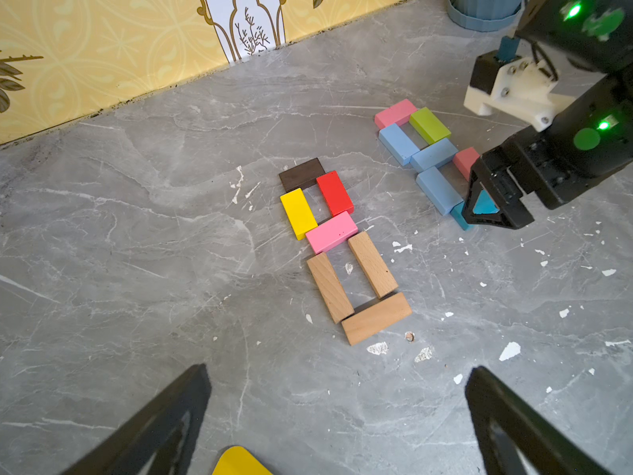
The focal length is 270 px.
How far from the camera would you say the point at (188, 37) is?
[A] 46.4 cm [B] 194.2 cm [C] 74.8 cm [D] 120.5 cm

A

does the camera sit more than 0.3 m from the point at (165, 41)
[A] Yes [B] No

A

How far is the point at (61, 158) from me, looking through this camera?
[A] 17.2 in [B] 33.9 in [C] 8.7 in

A

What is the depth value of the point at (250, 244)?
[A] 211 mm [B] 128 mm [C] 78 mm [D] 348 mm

D

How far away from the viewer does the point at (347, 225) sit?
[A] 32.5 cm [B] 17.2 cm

A

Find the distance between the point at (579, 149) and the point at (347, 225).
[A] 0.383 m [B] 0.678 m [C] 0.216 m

C

